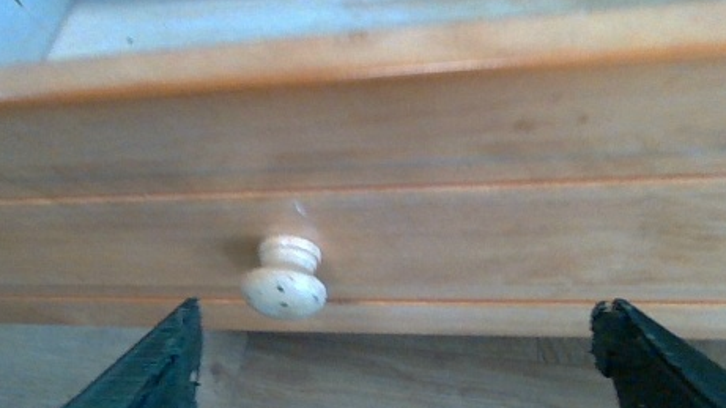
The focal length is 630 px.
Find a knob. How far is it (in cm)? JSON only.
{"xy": [284, 289], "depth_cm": 16.9}
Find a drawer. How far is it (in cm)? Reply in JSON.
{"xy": [522, 32], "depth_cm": 12.1}
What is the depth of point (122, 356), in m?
0.078
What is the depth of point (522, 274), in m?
0.186
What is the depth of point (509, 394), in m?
0.467
